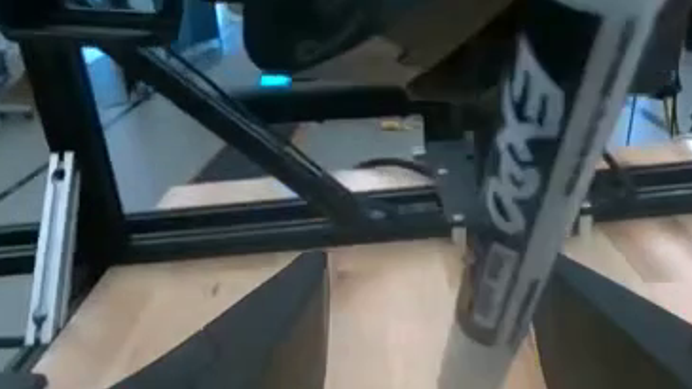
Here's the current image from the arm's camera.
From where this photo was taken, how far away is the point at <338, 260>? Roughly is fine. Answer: 20 in
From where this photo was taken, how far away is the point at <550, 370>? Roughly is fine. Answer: 4 in
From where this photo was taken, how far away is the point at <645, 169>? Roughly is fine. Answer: 22 in
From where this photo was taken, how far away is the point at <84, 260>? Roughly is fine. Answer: 21 in
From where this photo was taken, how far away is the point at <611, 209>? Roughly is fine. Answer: 20 in
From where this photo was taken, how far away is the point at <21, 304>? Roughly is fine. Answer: 20 in
